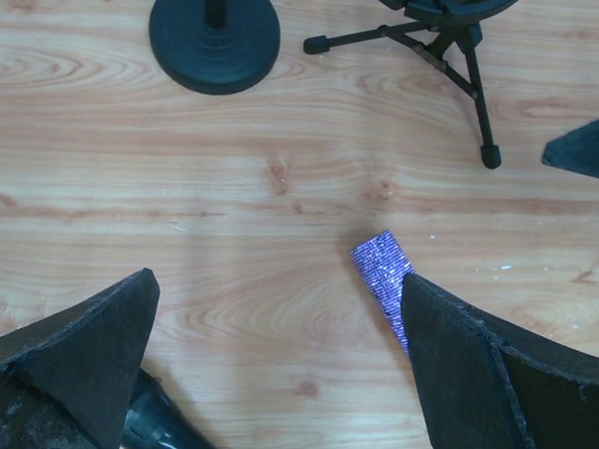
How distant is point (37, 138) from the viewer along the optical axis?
32.8 cm

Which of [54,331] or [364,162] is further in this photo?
[364,162]

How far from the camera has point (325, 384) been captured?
33.1 cm

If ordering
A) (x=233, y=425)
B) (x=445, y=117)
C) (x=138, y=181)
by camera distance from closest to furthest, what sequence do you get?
(x=233, y=425) < (x=138, y=181) < (x=445, y=117)

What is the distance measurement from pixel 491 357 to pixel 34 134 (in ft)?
1.177

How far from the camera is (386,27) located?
1.201ft

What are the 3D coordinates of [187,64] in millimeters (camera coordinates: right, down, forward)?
(-90, -129, 344)

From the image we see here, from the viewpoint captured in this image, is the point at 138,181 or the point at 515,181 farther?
the point at 515,181

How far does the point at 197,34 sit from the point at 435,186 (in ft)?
0.779

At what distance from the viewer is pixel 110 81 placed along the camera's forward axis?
346mm

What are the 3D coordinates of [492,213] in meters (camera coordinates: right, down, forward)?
(0.169, -0.009, 0.382)

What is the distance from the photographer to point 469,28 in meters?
0.329

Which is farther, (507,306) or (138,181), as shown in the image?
(507,306)

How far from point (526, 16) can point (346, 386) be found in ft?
1.275

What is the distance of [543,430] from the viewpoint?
7.1 centimetres

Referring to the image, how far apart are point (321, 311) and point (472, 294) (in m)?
0.130

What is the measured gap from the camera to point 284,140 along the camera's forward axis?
362mm

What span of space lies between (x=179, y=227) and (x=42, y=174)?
4.48 inches

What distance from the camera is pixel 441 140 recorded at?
0.387 metres

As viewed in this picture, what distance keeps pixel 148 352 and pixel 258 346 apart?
82 millimetres

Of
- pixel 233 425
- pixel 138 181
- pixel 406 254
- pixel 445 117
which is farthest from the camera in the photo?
pixel 445 117

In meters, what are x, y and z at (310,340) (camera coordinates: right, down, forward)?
(0.009, 0.091, 0.336)

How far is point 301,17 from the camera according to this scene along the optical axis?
1.266 ft
